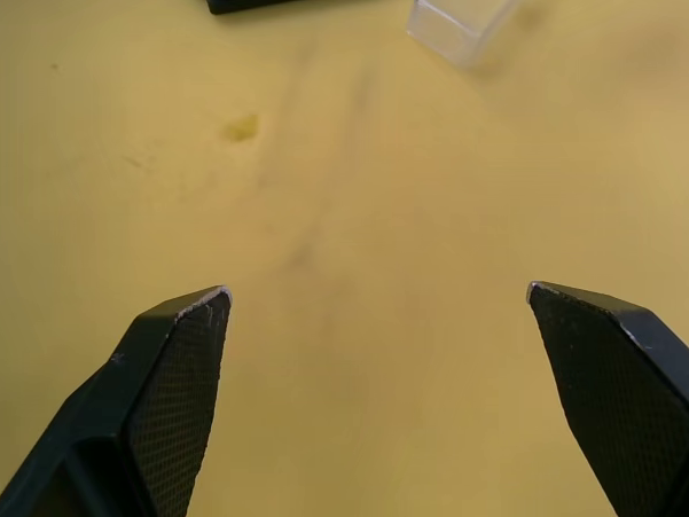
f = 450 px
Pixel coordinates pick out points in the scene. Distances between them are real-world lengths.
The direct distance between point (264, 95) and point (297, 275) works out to 84mm.
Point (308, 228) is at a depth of 185mm.
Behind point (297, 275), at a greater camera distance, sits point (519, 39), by 34mm.
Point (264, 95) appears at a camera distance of 200mm.
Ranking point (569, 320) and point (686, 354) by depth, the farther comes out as point (569, 320).
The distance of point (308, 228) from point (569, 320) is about 116mm.
